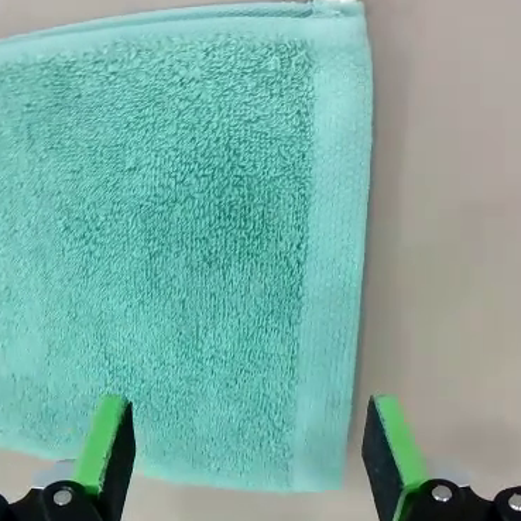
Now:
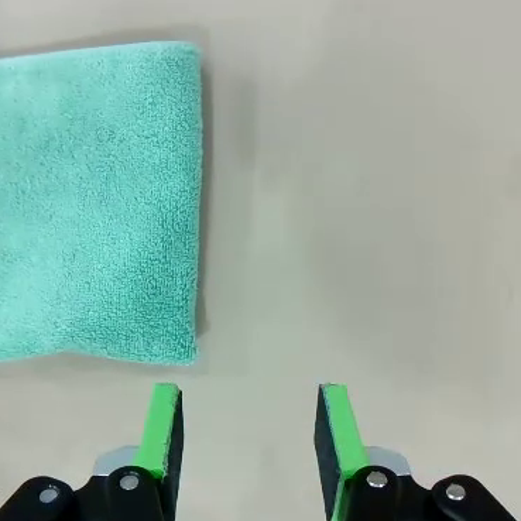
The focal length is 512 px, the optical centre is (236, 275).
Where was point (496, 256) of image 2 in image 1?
out of view
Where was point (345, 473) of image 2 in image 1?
on the gripper
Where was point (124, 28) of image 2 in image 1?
[0, 17]
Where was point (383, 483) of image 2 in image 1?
on the gripper
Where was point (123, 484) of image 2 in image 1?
on the gripper
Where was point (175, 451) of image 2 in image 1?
on the gripper
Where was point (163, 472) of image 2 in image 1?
on the gripper
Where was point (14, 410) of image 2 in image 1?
out of view
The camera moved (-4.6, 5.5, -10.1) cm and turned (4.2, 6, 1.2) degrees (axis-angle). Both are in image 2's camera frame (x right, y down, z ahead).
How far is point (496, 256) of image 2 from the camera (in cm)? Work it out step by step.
Match in image 1: out of view, so can't triangulate
Estimated depth ~ 27.3 cm
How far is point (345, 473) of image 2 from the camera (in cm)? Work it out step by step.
Match in image 1: it moves with the camera, so can't triangulate
Estimated depth ~ 10.4 cm
